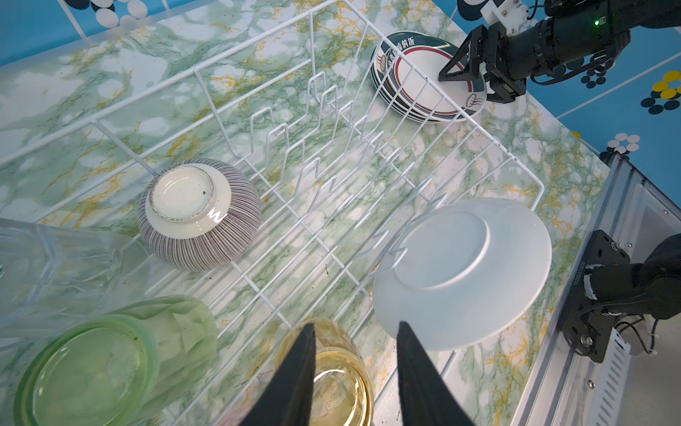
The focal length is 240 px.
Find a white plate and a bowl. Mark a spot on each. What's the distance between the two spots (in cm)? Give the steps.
White plate: pixel (466, 280), depth ~ 19.3 cm
Bowl: pixel (199, 201), depth ~ 21.2 cm
Gap across the image ~ 23.6 cm
Depth gap = 21.2 - 19.3 = 1.9 cm
Distance = sqrt(gap across the image**2 + depth gap**2) = sqrt(23.6**2 + 1.9**2) = 23.7 cm
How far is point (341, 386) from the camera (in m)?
0.166
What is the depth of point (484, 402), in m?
0.290
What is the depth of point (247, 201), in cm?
24.6
